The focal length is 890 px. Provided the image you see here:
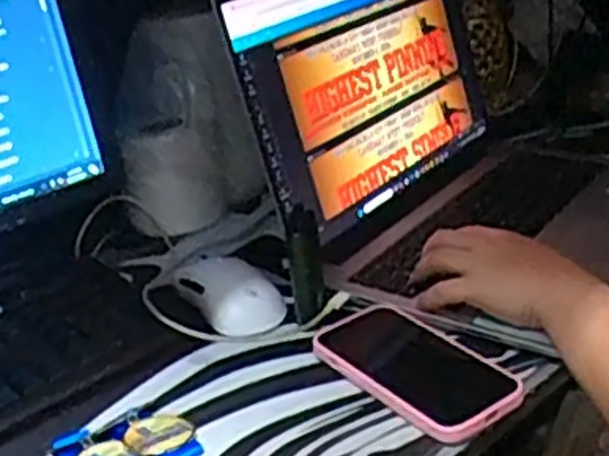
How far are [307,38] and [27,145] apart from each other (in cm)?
24.8

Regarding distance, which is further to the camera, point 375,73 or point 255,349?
point 375,73

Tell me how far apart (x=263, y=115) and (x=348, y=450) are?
29.4 centimetres

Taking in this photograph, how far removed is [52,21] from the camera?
743 mm

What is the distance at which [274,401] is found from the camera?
2.011 feet

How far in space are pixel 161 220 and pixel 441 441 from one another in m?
0.41

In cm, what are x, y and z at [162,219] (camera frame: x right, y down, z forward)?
(-13.6, -0.9, 86.8)

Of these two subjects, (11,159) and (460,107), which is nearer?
(11,159)

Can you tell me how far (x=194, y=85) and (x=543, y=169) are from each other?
367mm

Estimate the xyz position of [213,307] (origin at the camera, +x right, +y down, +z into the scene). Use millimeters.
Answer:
(-72, 63, 714)

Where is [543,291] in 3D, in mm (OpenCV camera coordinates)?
(166, 44, 612)

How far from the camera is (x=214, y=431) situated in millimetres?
591

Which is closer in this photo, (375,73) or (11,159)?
(11,159)

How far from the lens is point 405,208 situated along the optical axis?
850 mm

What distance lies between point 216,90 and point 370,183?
17.2 cm

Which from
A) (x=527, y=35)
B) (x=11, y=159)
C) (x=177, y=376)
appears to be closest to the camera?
(x=177, y=376)

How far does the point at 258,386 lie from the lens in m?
0.63

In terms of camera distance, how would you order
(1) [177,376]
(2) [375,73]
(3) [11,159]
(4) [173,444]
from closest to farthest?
(4) [173,444]
(1) [177,376]
(3) [11,159]
(2) [375,73]

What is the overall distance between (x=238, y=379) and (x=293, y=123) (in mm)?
232

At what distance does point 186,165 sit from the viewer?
33.91 inches

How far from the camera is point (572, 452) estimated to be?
29.21 inches

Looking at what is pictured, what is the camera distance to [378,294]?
2.304 feet

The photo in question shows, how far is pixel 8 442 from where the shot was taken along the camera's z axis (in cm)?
59.9
